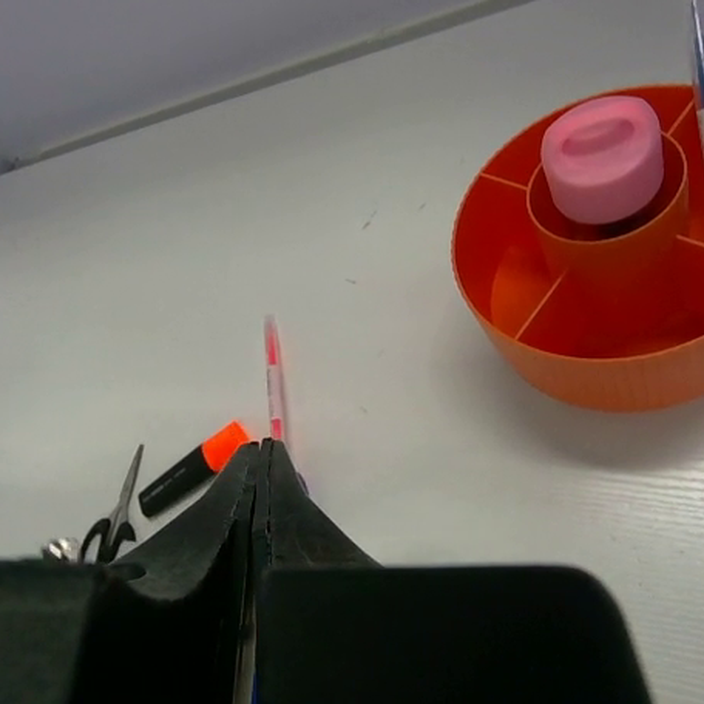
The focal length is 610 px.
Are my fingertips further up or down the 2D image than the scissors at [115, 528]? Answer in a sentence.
In the 2D image, the fingertips appear further up.

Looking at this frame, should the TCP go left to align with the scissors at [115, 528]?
Yes

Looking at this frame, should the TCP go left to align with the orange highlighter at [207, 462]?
Yes

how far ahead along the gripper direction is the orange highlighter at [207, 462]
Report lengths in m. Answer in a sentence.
Depth-wise, along the approach, the orange highlighter at [207, 462] lies in front of the fingers by 0.161 m.

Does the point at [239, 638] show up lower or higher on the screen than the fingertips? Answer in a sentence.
In the camera image, the point at [239, 638] appears lower than the fingertips.

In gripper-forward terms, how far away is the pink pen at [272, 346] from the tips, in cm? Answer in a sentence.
Looking down the gripper's axis, the fingertips are behind the pink pen at [272, 346] by 24.4 cm.

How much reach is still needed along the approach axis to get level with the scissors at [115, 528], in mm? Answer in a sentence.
The approach-axis offset between the TCP and the scissors at [115, 528] is 142 mm.

